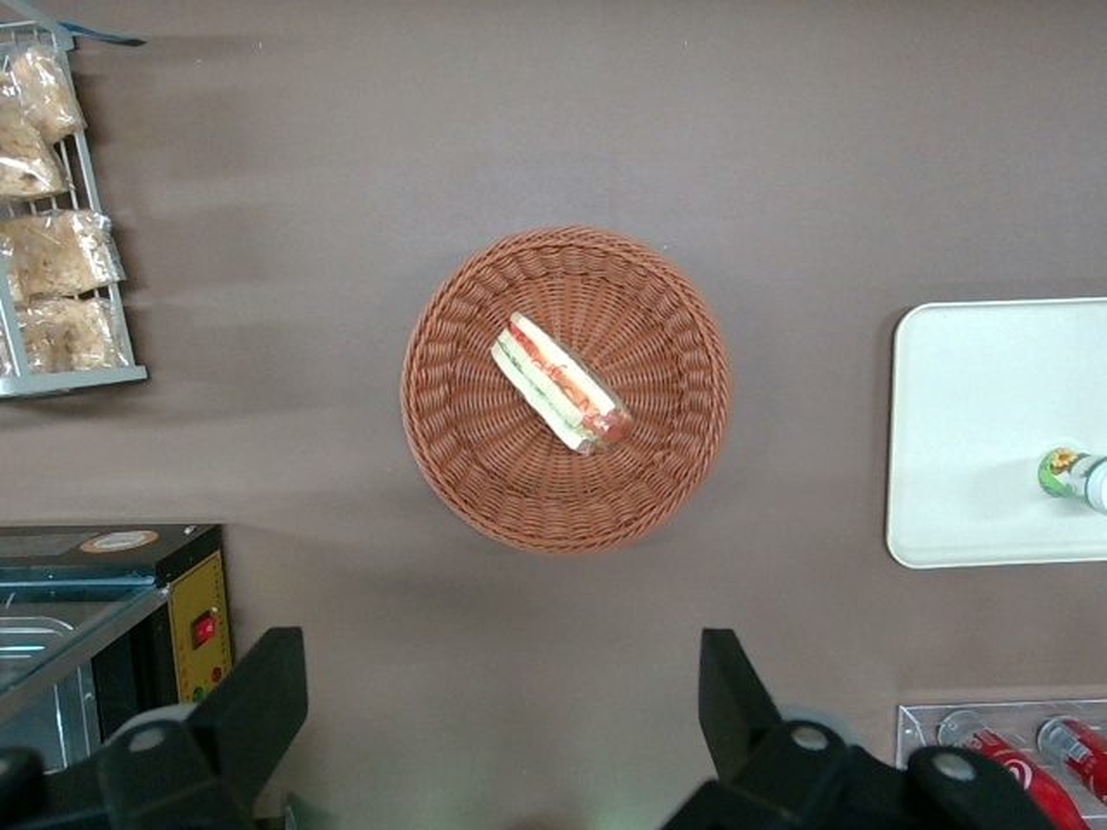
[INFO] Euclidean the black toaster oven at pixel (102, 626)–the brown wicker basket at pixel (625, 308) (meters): 0.488
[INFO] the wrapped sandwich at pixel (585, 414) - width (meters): 0.054
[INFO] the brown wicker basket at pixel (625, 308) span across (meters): 0.282
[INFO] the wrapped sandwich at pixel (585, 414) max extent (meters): 0.134
